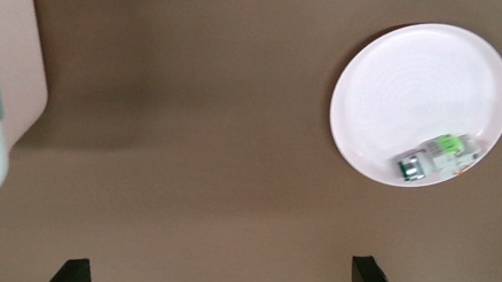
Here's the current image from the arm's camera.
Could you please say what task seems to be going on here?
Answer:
The gripper seems to be picking up a small item from a plate or placing it there, though the photo alone doesn't make clear which.
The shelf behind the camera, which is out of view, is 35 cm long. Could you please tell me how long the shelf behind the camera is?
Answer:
The shelf behind the camera is 35 cm long.
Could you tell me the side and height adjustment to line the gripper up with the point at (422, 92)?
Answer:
The end effector points straight at the point at (422, 92) after shifting 19cm right and 4cm up.
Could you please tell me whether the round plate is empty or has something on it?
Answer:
The plate has a small white, green and silver item on it.
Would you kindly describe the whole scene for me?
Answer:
A round, whitish plate sits on a plain brown surface at the right, holding a small item with white, green and silver parts. A pale, rounded object is partly visible at the left edge. Two dark gripper tips show along the bottom.
